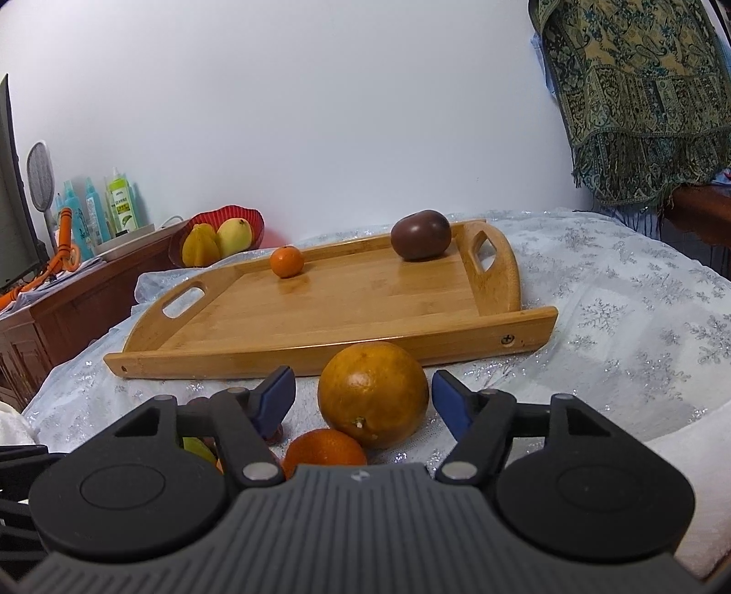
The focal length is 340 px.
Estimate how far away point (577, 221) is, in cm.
43.6
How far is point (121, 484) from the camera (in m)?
0.043
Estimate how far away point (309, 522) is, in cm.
4.4
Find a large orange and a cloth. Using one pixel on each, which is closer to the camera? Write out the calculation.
Large orange: at (371, 388), depth ≈ 14.0 cm
Cloth: at (617, 91), depth ≈ 42.6 cm
Depths: 14.0 < 42.6
Closer: large orange
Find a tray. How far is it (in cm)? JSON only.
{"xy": [447, 310], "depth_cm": 24.5}
